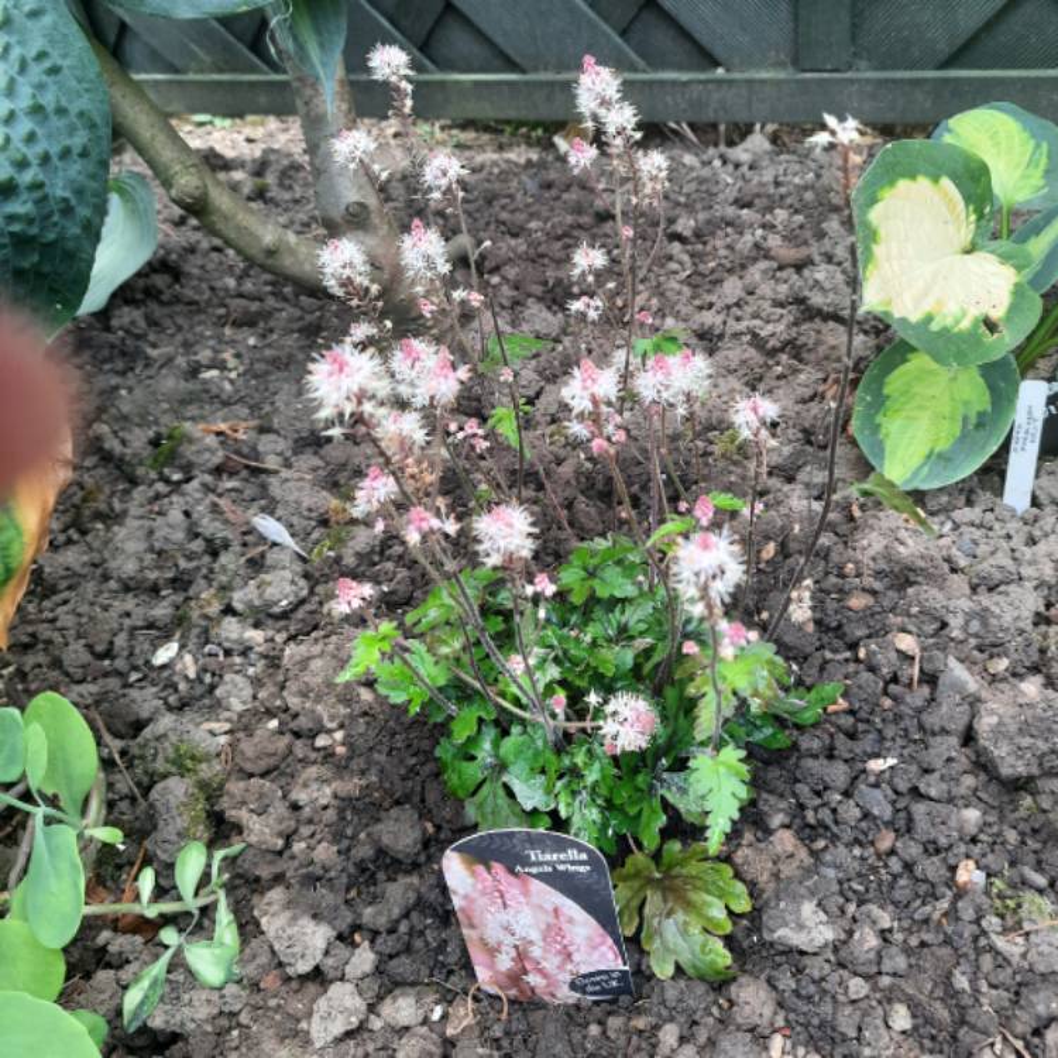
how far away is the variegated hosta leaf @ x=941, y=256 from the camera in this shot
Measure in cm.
92.8 cm
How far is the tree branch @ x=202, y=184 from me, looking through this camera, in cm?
109.8 cm
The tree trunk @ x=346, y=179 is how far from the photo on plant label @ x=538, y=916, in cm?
52.4 cm
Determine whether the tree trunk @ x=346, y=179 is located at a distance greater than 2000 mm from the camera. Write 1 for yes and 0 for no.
0
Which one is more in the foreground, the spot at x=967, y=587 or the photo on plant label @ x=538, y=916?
the photo on plant label @ x=538, y=916
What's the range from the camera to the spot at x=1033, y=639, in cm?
92.3 cm
